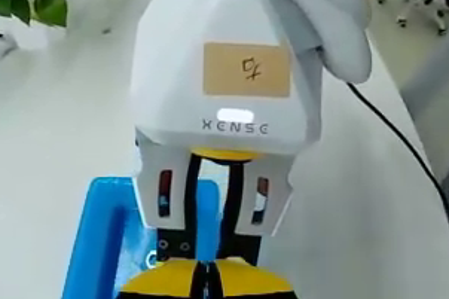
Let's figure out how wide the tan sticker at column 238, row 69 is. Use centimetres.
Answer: 1.5 cm
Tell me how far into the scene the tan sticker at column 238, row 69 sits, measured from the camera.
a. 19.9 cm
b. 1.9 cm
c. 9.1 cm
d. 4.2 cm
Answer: c
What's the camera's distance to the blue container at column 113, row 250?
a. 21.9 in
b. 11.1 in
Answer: b
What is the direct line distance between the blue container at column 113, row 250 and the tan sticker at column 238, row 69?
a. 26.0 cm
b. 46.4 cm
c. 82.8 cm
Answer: a
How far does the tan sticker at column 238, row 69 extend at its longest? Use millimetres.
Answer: 26 mm
